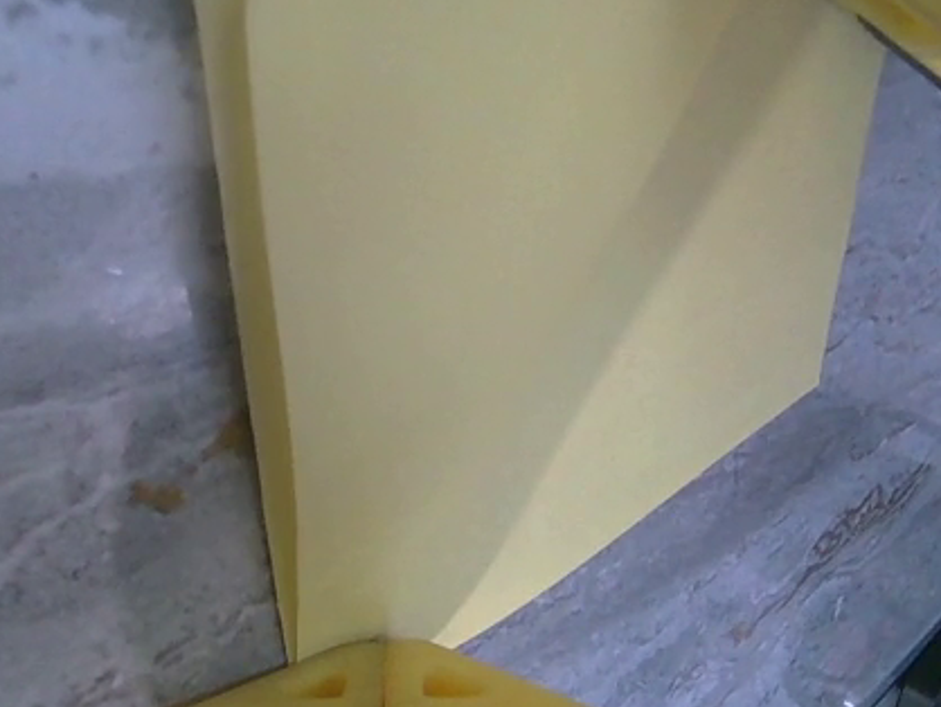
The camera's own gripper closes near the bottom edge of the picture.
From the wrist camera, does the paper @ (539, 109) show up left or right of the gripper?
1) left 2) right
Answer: 2
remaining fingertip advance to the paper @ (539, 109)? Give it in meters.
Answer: 0.010 m
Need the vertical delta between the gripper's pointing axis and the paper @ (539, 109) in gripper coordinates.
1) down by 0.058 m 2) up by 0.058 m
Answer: 2
